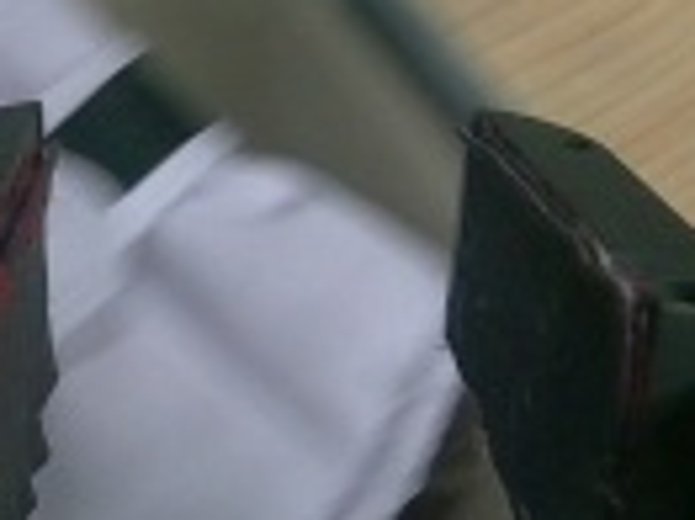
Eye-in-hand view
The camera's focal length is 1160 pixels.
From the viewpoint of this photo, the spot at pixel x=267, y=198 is 7.0 inches away.
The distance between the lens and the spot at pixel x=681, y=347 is 3.0 inches.
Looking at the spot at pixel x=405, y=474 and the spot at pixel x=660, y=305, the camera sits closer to the spot at pixel x=660, y=305.
